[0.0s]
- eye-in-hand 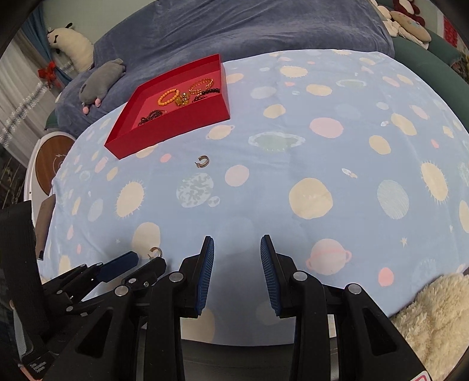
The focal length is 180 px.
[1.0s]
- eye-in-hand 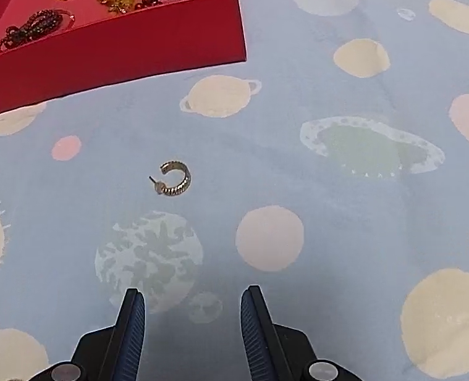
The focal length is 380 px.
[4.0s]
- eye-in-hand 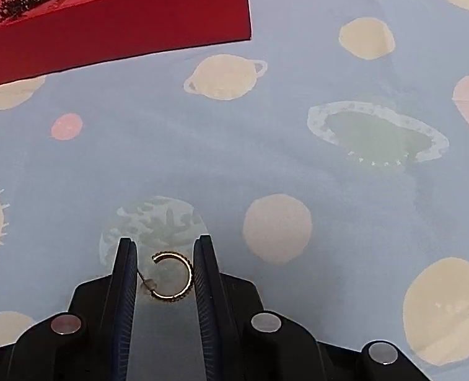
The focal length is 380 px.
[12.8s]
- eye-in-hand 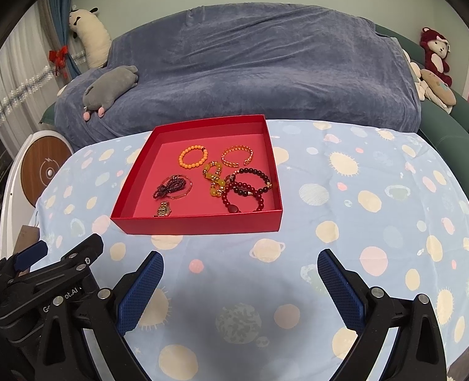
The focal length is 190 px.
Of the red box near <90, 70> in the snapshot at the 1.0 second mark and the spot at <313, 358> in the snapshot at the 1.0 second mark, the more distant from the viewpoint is the red box near <90, 70> in the snapshot at the 1.0 second mark.
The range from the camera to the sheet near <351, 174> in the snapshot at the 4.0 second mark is 174 mm.
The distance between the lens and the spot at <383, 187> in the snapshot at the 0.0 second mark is 159 mm.
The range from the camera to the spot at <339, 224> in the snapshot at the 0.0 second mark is 157 mm.
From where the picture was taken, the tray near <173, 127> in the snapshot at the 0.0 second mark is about 280 mm away.
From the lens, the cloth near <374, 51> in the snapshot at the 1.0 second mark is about 215 mm away.
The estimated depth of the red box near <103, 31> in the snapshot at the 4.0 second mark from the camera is 194 mm.
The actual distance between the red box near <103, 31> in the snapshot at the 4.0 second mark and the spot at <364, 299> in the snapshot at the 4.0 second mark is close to 190 mm.
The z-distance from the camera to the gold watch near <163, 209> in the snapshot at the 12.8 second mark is 285 mm.
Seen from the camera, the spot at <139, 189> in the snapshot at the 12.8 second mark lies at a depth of 321 mm.
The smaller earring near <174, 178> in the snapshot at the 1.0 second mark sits 187 mm from the camera.
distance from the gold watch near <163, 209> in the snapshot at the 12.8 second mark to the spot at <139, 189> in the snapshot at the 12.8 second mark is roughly 79 mm
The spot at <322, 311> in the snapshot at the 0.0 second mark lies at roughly 52 mm from the camera.
